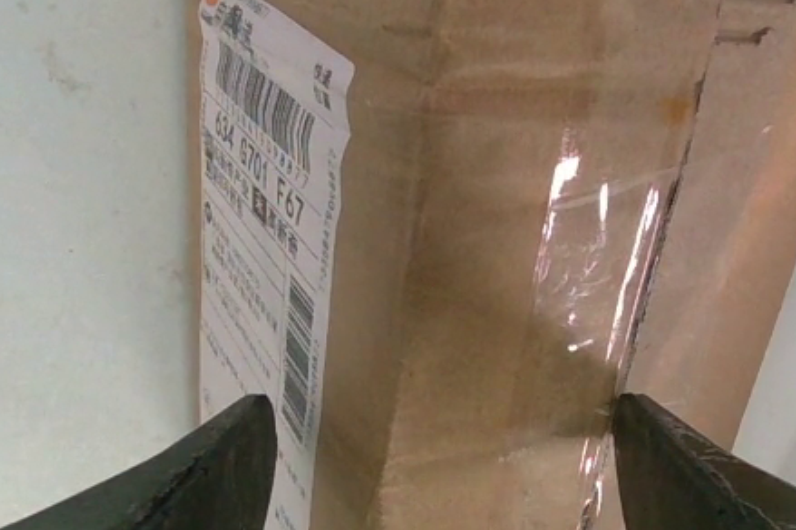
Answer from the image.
The remaining forward travel before the fingers are even with the white label near (276,78) is 39 mm.
To line the gripper up with the white label near (276,78), it needs to move 29 mm to the left.
